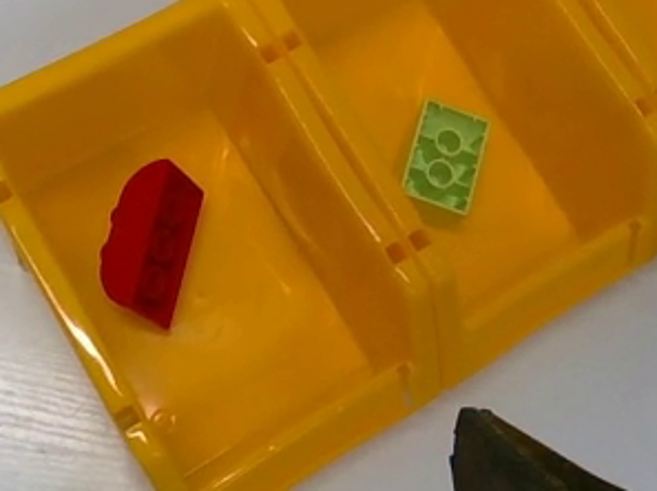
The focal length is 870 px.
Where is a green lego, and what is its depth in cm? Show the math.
Position in the image: (447, 153)
Edges: (411, 147), (479, 167)
Span in pixels = √((479 - 411)² + (167 - 147)²) = 71 px
Physical span ≈ 3.2 cm
Distance from the camera = focal length · physical span / span in pixels = 870 · 3.2 / 71 = 39.2 cm
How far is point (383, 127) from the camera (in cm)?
40.0
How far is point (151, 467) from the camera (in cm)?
29.3
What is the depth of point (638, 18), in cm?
43.2
